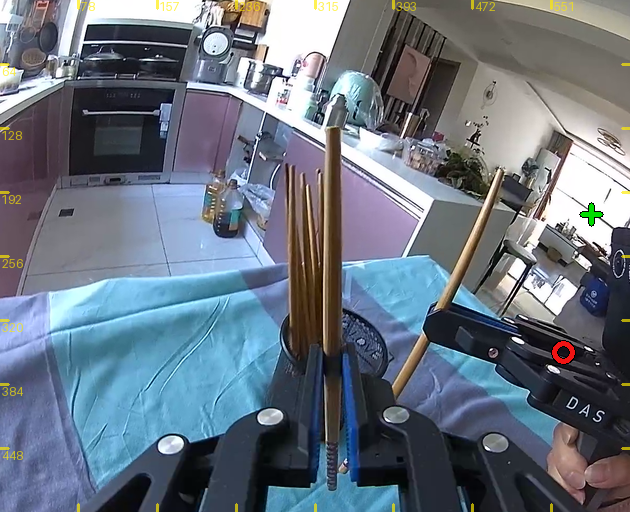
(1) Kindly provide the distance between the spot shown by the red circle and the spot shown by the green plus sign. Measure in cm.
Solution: I get 635.6 cm.
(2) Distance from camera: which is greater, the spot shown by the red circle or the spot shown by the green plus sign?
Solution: I think the spot shown by the green plus sign.
